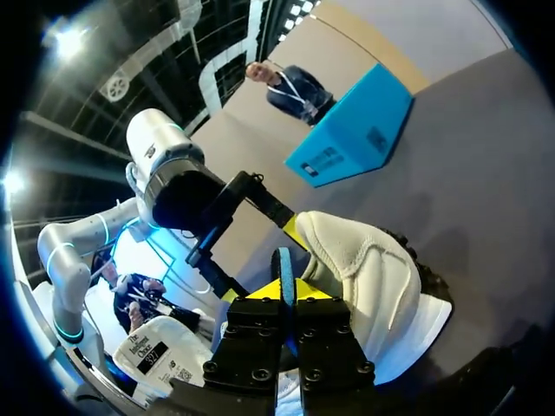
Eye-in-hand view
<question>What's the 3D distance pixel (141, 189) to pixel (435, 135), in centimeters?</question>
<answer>47.1 cm</answer>
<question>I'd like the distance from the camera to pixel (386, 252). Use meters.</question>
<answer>0.086 m</answer>
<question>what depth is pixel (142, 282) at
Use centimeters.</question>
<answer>98.1 cm</answer>
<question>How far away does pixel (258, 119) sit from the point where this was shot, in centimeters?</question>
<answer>178.3 cm</answer>
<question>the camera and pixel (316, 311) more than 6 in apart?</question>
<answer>No</answer>
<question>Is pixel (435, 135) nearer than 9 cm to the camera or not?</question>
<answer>No</answer>
